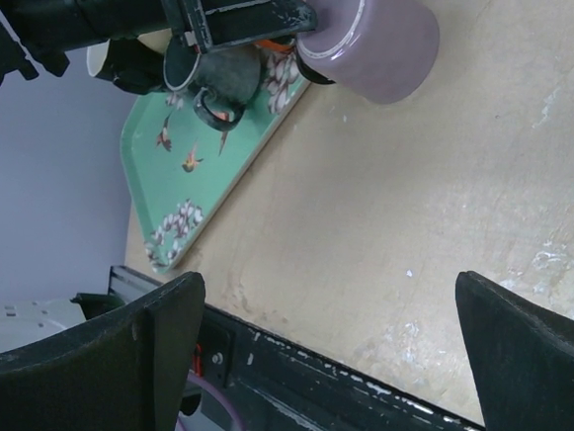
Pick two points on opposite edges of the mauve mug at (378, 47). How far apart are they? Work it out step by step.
Actual size ~ 11.4 cm
Edge pixels: (297, 47), (438, 47)
Size in pixels = 438 - 297 = 141 px
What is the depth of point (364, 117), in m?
0.401
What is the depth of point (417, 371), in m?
0.347
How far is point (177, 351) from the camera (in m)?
0.123
